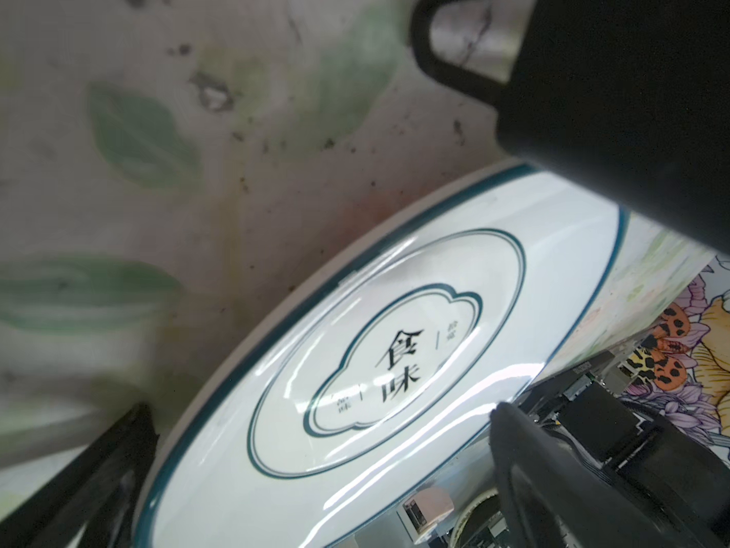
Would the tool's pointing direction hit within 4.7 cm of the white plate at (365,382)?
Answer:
Yep
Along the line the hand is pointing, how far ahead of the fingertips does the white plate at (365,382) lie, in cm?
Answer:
3.1
